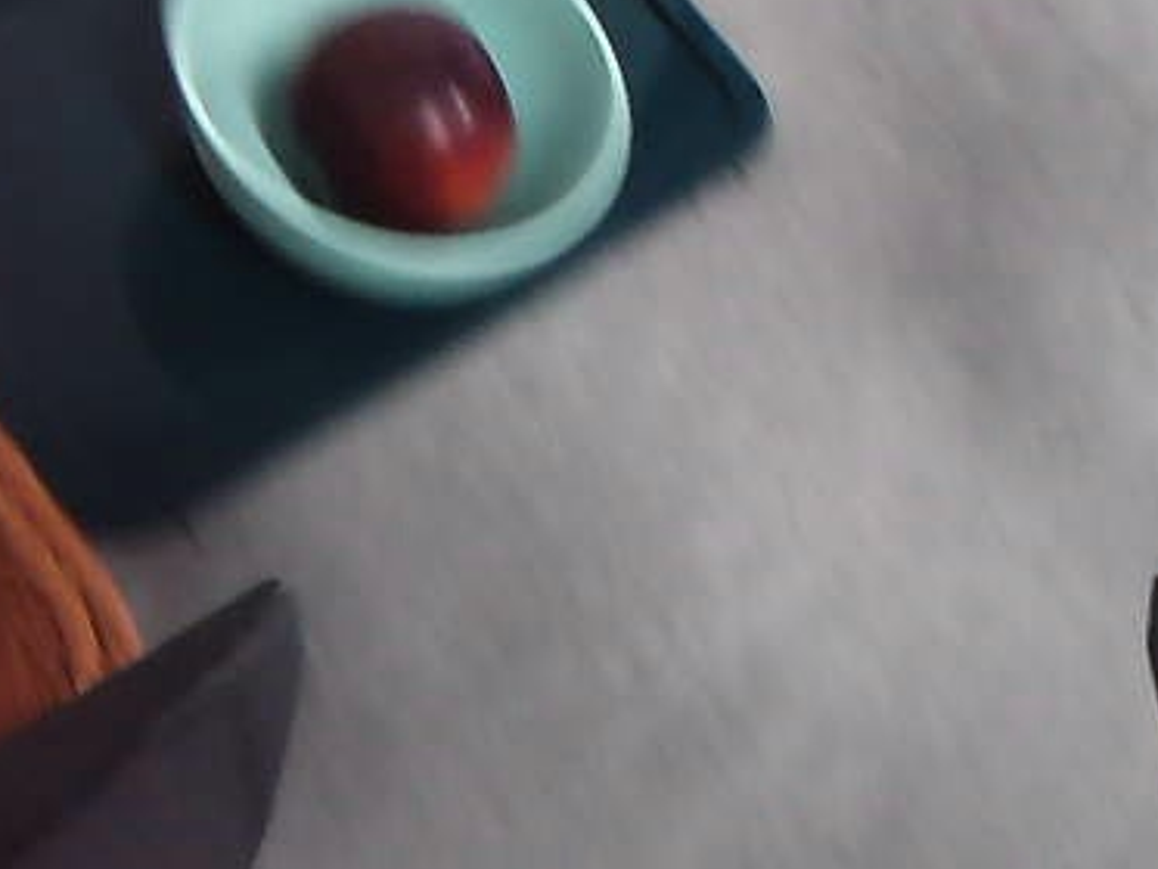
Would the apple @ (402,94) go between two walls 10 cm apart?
yes
